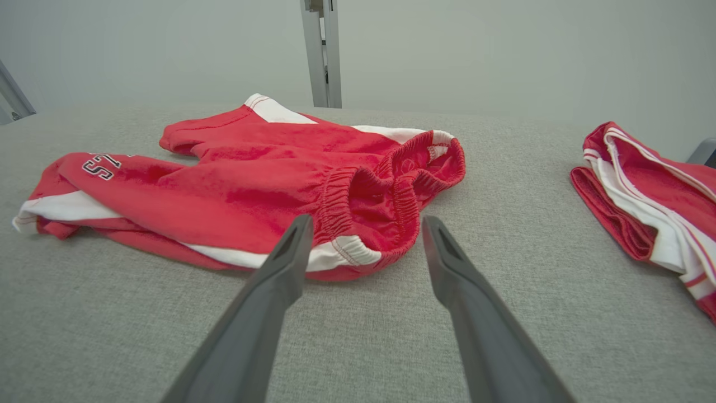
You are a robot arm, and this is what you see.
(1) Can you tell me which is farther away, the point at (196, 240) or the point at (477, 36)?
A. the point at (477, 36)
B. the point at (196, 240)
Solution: A. the point at (477, 36)
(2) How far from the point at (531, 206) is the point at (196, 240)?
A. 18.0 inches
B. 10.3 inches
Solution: B. 10.3 inches
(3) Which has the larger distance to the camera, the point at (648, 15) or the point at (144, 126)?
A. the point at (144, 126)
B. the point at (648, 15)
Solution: B. the point at (648, 15)
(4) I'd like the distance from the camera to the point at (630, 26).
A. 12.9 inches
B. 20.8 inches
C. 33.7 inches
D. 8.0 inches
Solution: B. 20.8 inches
